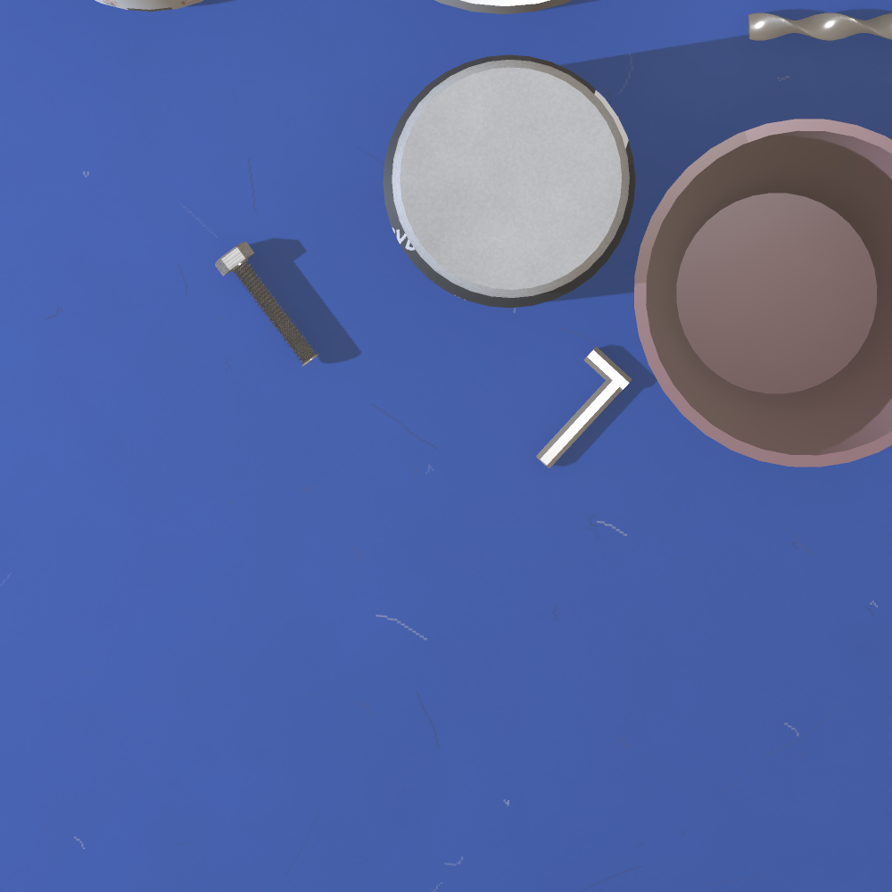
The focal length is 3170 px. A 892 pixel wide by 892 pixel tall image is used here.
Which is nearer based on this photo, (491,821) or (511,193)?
(511,193)

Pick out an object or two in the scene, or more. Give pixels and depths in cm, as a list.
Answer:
- jar [508, 181]: 77.8 cm
- cup [776, 293]: 87.0 cm

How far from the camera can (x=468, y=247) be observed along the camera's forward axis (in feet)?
2.555

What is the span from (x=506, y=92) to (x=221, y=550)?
0.172 meters

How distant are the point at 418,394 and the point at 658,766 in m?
0.123

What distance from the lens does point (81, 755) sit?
881mm

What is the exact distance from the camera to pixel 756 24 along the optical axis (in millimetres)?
866

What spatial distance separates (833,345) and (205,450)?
0.576 feet

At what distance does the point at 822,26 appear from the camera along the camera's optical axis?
2.840 feet

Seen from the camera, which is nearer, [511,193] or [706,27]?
[511,193]

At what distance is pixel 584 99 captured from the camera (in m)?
0.777

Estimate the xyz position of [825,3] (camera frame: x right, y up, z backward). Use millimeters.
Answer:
(104, 122, -871)

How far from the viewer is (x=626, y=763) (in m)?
0.881

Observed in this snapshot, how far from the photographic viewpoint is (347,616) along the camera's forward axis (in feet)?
2.883

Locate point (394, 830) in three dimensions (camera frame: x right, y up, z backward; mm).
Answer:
(-14, -107, -882)

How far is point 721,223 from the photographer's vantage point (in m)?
0.870

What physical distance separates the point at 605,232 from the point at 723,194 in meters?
0.080
